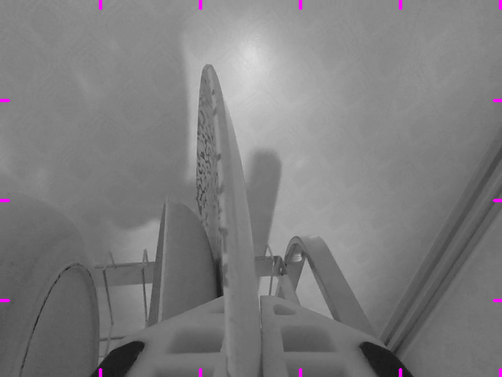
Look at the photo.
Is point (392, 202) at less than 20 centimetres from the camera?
no
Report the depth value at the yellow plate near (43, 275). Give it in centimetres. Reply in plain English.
13.9 centimetres or so.
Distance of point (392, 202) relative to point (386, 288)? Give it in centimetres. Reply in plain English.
Straight line: 19.5 centimetres.
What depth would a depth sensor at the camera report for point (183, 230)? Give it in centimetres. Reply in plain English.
It's 15.6 centimetres away.
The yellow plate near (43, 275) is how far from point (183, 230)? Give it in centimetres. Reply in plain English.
6.5 centimetres or so.
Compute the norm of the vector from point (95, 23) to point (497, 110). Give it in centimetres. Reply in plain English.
About 43.5 centimetres, straight-line.
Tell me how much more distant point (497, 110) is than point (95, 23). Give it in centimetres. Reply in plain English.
9.7 centimetres.
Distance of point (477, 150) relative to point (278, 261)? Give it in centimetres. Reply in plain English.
approx 29.3 centimetres
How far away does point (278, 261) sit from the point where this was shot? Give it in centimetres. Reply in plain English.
32.8 centimetres from the camera.
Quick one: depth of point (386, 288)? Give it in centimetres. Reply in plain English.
It's roughly 53.1 centimetres from the lens.
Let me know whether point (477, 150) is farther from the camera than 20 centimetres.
yes
